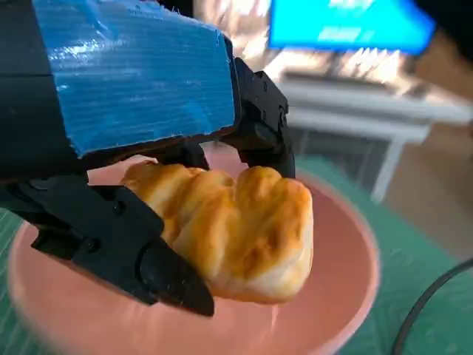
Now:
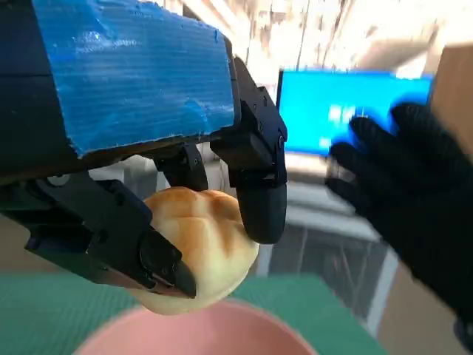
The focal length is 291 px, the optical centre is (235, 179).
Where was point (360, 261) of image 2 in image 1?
[362, 159]
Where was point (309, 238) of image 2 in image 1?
[311, 139]
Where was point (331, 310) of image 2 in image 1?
[341, 181]
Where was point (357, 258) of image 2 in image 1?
[360, 157]
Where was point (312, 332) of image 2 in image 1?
hidden
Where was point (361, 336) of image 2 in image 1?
[372, 199]
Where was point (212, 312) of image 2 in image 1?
[215, 164]
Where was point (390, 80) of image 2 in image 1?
out of view
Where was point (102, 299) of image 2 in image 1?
hidden
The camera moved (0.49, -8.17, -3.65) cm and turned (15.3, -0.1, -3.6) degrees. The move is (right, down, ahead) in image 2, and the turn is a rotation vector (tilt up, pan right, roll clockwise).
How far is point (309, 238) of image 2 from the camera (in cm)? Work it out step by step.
Match in image 1: (311, 139)
Lens distortion: small
Without the rotation = (311, 139) rotated by (-15.3, 0.1, 3.6) degrees = (312, 222)
Parallax in y = 222 - 238 = -16 px
Pixels from centre = 222 - 179 = 43 px
Depth = (focal length * move down - pixels from centre * move ahead) / parallax = (291 * (-8.17) - 43 * (-3.65)) / (-16) = (-2377.47 - (-156.95)) / (-16) = -2220.52 / (-16) = 138.8 cm
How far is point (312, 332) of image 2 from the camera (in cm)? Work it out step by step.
Match in image 1: hidden, so can't triangulate
Estimated depth: about 40.8 cm
